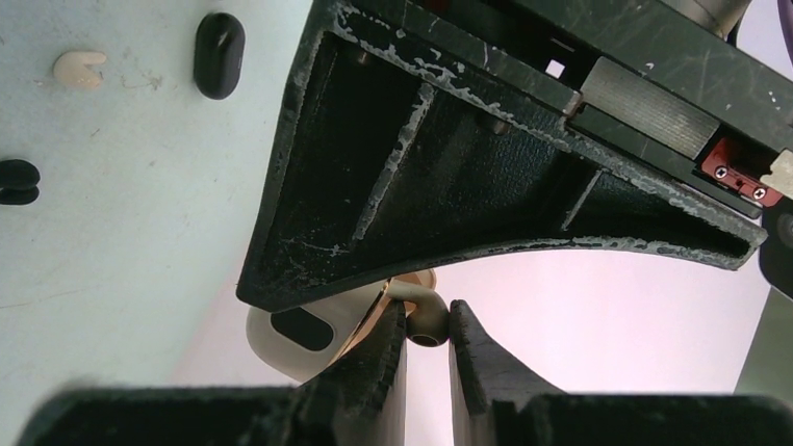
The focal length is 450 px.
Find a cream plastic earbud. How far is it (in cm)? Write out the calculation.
Position in the image: (71, 72)
Endpoints: (80, 51), (80, 88)
Span in pixels = 88 - 51 = 37 px
True span ~ 2.0 cm
Depth = focal length * true span / span in pixels = 450 * 2.0 / 37 = 24.3 cm
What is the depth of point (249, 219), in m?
0.674
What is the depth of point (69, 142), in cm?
25.4
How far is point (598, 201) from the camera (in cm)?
9.5
